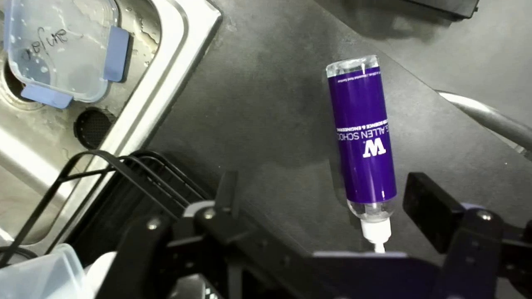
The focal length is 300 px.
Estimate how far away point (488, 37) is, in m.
1.04
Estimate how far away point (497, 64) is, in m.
1.05
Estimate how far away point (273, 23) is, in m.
0.31
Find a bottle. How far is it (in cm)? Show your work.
Pixel: (353, 74)
Edge pixels: (340, 159), (391, 151)
Size in pixels = sqrt((391 - 340)^2 + (159 - 151)^2) = 52 px
True size: about 4.6 cm
Distance from the camera = focal length * true size / size in pixels = 300 * 4.6 / 52 = 26.5 cm
